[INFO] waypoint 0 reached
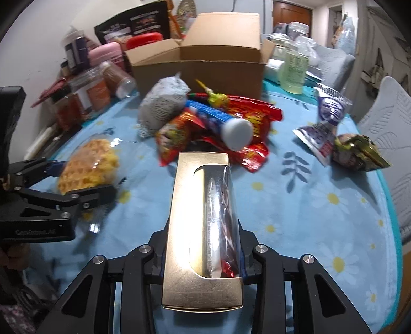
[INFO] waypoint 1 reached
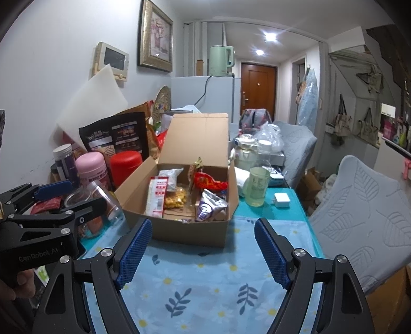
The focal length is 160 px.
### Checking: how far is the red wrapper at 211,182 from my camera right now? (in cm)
Maybe 40.7 centimeters.

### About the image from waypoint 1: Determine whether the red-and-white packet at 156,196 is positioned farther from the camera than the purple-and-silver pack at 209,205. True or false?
true

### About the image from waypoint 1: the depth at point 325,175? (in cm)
That's 172.8 centimeters.

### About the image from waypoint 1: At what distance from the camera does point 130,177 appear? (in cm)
It's roughly 37.8 centimeters from the lens.

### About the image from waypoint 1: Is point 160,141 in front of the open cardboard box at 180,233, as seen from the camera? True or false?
false

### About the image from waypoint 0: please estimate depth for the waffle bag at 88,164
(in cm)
About 12.8 centimeters.

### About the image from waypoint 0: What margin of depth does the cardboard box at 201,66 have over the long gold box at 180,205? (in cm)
Roughly 12.1 centimeters farther from the camera.

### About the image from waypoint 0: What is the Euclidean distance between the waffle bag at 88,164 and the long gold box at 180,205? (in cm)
Roughly 11.0 centimeters in a straight line.

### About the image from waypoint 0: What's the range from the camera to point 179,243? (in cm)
Its depth is about 7.5 centimeters.

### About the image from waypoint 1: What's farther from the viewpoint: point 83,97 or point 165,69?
Probably point 165,69.

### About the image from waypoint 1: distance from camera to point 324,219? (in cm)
It's roughly 43.3 centimeters from the lens.

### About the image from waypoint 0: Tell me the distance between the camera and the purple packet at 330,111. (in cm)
Maybe 15.7 centimeters.

